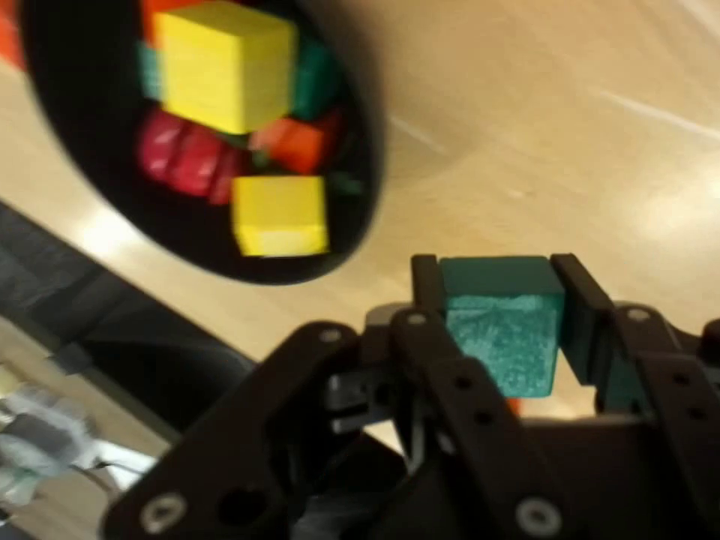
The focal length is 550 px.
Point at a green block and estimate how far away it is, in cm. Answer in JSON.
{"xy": [502, 289], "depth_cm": 14.9}
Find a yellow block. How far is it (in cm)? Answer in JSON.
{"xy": [229, 43], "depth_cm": 20.2}
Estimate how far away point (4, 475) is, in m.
1.130
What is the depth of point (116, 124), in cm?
28.9
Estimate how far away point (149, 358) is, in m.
1.310
